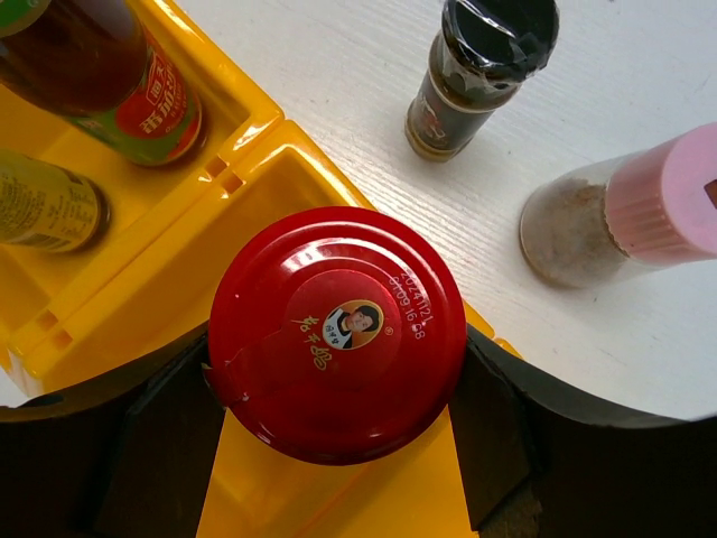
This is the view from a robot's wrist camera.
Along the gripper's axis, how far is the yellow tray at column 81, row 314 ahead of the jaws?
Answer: 1.2 centimeters
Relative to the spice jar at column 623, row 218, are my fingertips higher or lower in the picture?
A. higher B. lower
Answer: B. lower
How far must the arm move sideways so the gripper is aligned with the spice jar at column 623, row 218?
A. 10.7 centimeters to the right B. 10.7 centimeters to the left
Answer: A. 10.7 centimeters to the right
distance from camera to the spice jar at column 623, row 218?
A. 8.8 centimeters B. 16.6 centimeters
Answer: B. 16.6 centimeters
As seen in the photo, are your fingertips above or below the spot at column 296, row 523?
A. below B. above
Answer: B. above
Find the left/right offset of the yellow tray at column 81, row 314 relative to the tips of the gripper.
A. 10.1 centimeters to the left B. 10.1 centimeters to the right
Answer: A. 10.1 centimeters to the left
